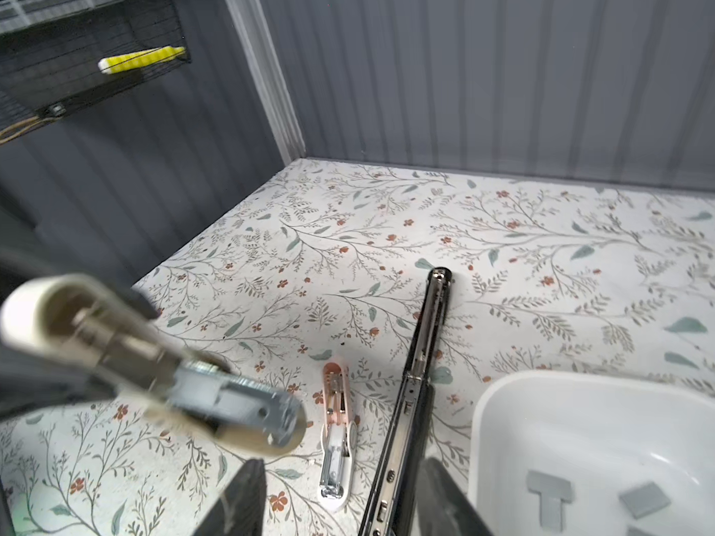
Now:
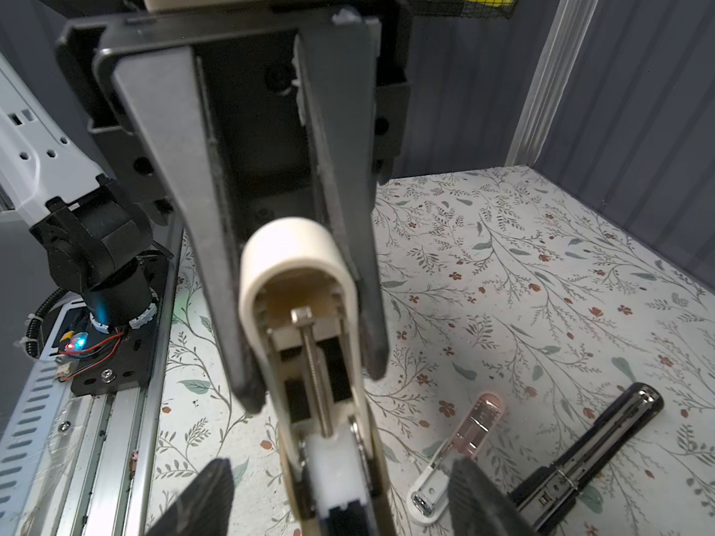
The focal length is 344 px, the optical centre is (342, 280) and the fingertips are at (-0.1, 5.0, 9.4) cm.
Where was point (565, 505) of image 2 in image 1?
[426, 398]
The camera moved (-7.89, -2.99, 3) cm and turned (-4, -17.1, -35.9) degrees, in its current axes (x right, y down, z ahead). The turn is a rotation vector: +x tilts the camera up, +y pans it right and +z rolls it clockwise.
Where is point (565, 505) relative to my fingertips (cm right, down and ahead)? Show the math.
In image 1: (426, 398)
Lens distortion: small
Corrected for the turn = (426, 398) rotated by (4, 17.1, 35.9) degrees = (447, 442)
Shift in x = 447 - 565 = -118 px
Pixels from centre = 447 - 342 = 105 px
Depth = (focal length × move right - pixels from centre × move ahead) / shift = (344 × (-7.89) - 105 × 3) / (-118) = (-2714.16 - 315) / (-118) = -3029.16 / (-118) = 25.7 cm
Right of the camera ≈ 16.8 cm
Down from the camera ≈ 15.8 cm
From the fingertips = (right, down, depth) - fingertips = (16.8, 15.8, 25.7) - (-0.1, 5.0, 9.4) = (16.9, 10.8, 16.3) cm
Would closing now pinch that exact spot? no
